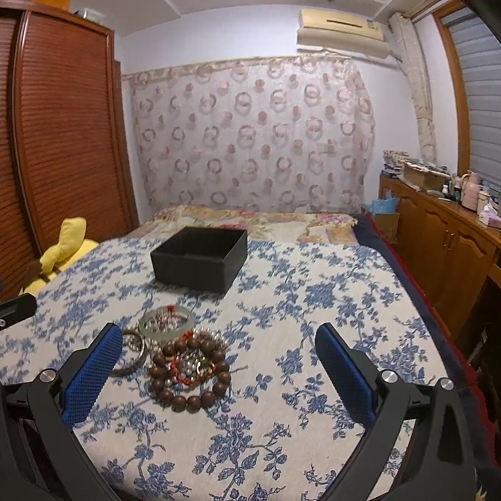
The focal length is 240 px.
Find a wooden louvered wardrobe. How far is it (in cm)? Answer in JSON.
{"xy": [24, 174], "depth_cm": 66.0}
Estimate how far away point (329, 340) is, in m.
0.090
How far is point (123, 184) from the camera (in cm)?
139.2
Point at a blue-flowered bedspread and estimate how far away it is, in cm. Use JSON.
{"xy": [281, 435], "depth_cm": 15.9}
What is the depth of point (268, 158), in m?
1.993
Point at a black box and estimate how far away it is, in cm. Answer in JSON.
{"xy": [201, 259], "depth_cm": 33.9}
